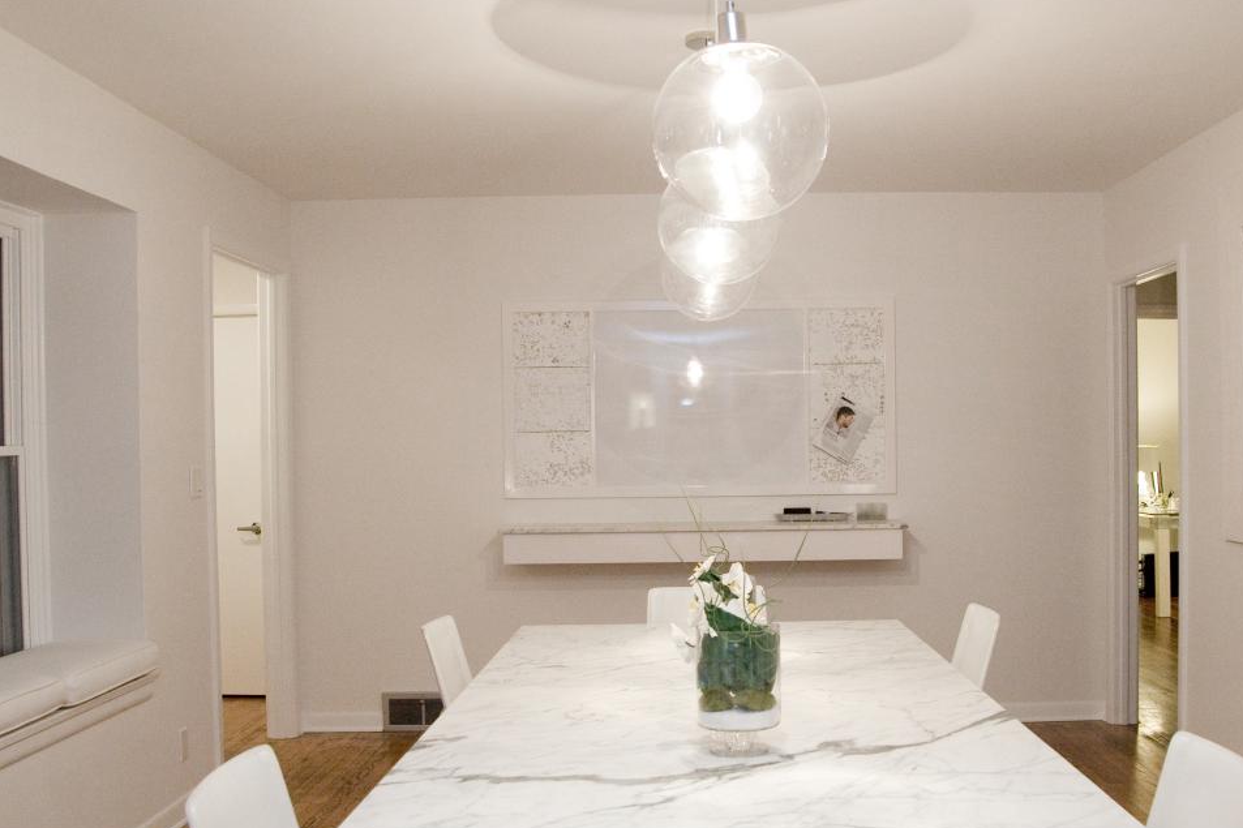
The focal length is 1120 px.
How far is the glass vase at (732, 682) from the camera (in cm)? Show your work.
Edge pixels: (738, 628), (738, 754)
Physical size ≈ 23.2 cm
Apparent size = 754 - 628 = 126 px
Distance = focal length * physical size / apparent size = 1120 * 23.2 / 126 = 206.2 cm
